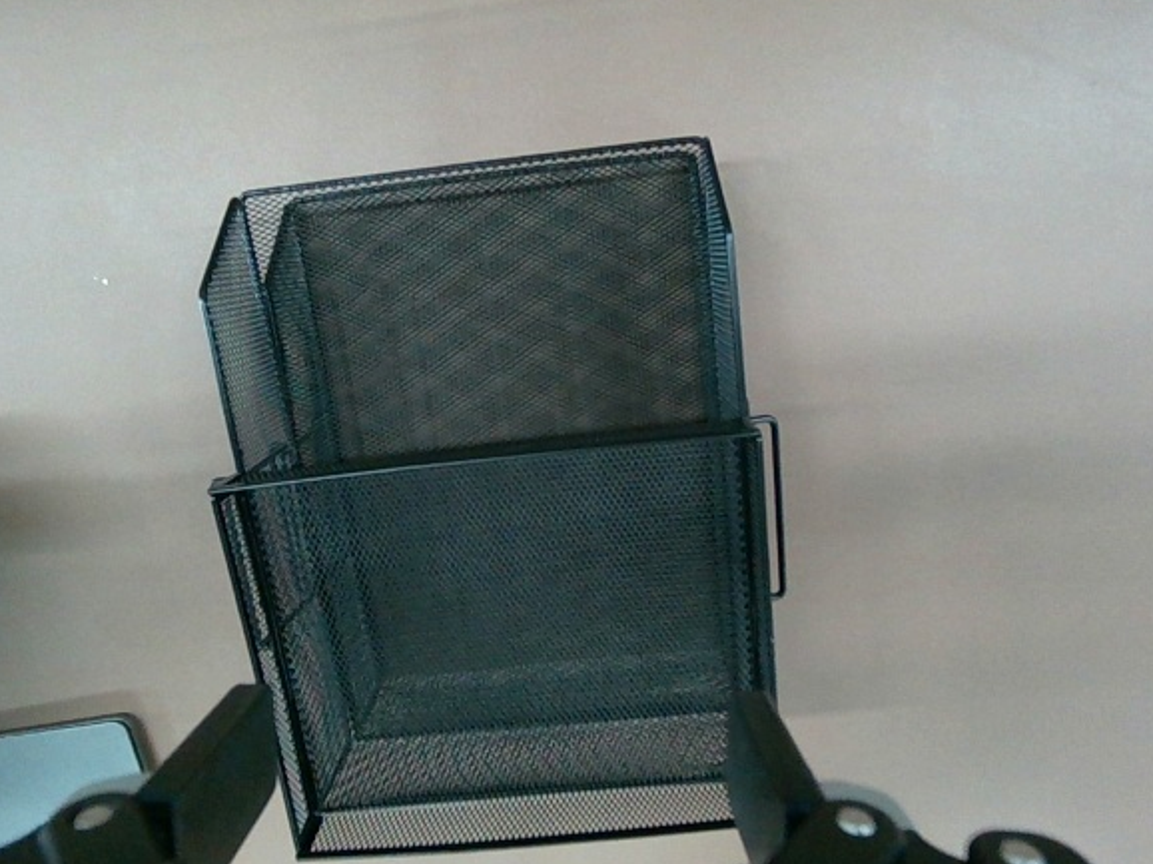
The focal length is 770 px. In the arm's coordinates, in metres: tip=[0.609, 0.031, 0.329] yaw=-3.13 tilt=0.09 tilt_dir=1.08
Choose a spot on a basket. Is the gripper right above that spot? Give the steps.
Basket: at (497, 447)
Going straight down, the gripper lands at: (558, 422)
Gap right in the picture ≈ -0.025 m
Gap up in the picture ≈ 0.011 m, after correcting for the viewing angle (in raw pixels, the point is below the landing spot)
Picture right, in the arm's axes = (cos(yaw), sin(yaw)) = (cos(-3.13), sin(-3.13)) = (-1.000, -0.012)
Picture up, in the arm's axes = (-sin(yaw), cos(yaw)) = (0.012, -1.000)
Move = gap right · picture right + gap up · picture up = -0.025 · (-1.000, -0.012) + 0.011 · (0.012, -1.000) = (0.025, -0.011) m
Goal = tip + move = (0.609, 0.031) + (0.025, -0.011) = (0.634, 0.020) m
Distance to move = √(0.025² + (-0.011)²) = 0.027 m
Lined up (within 0.02 m)? 0.027 ≥ 0.02, so no
